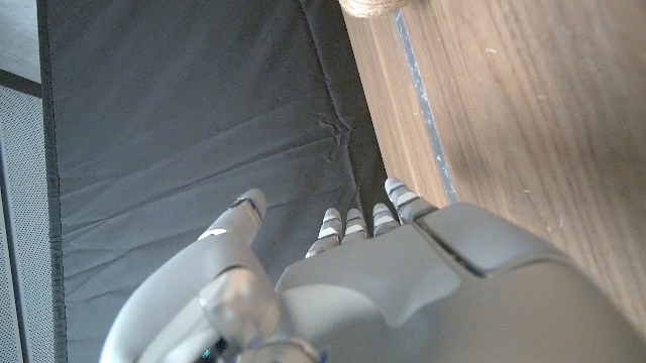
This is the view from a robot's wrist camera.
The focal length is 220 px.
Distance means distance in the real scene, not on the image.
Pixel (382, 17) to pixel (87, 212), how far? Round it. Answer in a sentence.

As the crow flies, pixel (382, 17) to pixel (87, 212) is 78 cm.

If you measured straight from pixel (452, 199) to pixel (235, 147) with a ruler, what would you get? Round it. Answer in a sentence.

Pixel (235, 147) lies at a distance from pixel (452, 199) of about 46 cm.

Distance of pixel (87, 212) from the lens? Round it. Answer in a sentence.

The depth of pixel (87, 212) is 58 cm.

